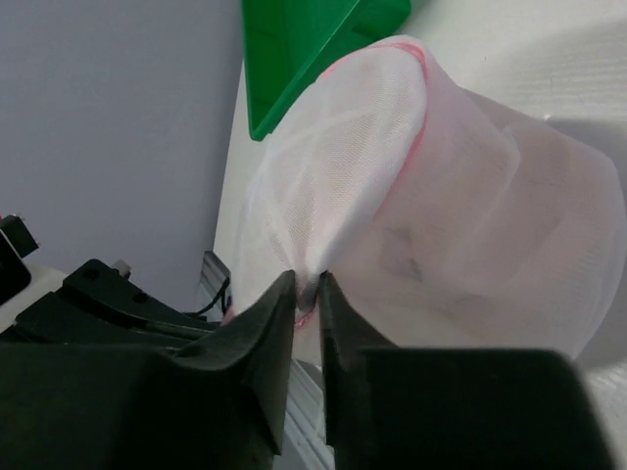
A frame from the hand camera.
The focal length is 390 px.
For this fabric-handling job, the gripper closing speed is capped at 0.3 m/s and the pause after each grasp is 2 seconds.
**Question:** Can you tell how far the laundry bag seen at (343,165) is from the camera in centimeters? Roughly is fine. Tell me briefly.
**Answer:** Somewhere near 14 cm.

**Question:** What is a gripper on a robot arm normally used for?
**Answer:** It is used to grasp, hold and move objects.

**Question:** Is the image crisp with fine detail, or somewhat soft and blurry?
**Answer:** The image is somewhat soft and blurry, especially around the dark gripper fingers.

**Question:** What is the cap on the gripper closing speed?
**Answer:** 0.3 m/s

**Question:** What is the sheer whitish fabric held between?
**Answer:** The dark gripper fingers

